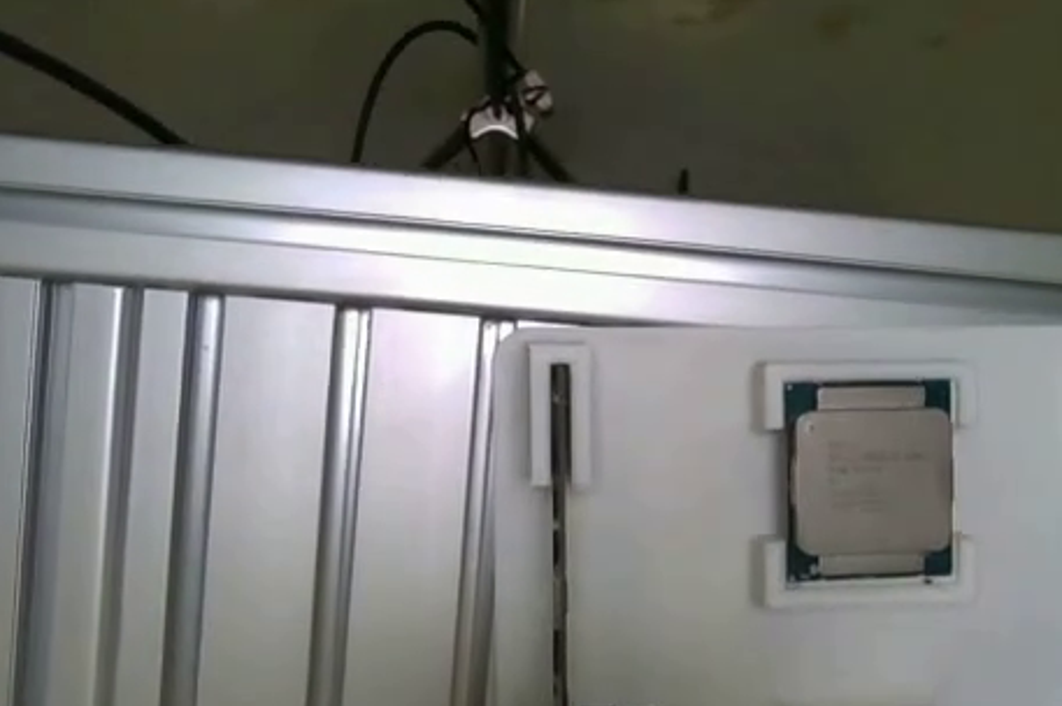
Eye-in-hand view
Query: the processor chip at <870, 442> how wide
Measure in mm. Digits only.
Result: 42
